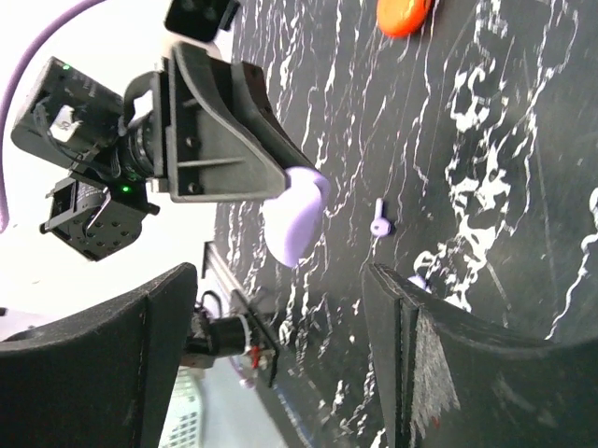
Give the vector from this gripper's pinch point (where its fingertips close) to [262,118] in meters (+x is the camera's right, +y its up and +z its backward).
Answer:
(-0.017, 0.090, -0.095)

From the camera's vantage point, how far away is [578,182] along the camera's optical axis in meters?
0.192

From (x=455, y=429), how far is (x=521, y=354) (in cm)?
3.3

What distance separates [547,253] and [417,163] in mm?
118

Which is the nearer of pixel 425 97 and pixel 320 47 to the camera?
pixel 425 97

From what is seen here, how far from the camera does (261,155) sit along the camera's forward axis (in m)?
0.204

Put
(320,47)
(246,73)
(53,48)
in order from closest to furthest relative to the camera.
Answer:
(246,73) → (320,47) → (53,48)

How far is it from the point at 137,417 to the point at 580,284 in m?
0.214

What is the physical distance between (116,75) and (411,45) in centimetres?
56.8

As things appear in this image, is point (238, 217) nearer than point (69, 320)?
No

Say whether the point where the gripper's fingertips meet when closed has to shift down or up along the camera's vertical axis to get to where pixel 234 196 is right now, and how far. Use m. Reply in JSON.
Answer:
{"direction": "up", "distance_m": 0.035}

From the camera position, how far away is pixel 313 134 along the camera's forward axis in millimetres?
434

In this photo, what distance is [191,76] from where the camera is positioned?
221 mm

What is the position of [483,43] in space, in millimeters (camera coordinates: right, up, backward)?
(122, 122, -240)

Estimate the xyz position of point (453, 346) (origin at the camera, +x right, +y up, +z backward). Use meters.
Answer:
(0.029, -0.022, -0.068)

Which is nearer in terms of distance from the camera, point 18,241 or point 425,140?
point 425,140

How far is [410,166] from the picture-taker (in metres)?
0.298

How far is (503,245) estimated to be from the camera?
22.8 centimetres

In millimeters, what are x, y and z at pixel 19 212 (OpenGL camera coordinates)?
(-511, 28, -662)

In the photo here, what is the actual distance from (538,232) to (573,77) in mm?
85

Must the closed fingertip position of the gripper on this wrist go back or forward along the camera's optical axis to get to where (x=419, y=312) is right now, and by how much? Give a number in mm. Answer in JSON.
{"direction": "back", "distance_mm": 59}

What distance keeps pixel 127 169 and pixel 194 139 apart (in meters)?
0.104

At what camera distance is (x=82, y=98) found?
25.7 cm

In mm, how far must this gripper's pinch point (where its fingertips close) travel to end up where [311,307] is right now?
297

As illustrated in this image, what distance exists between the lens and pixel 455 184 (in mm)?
260

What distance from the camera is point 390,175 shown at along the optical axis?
0.319 m

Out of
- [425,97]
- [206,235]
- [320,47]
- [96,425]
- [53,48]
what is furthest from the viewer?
[206,235]
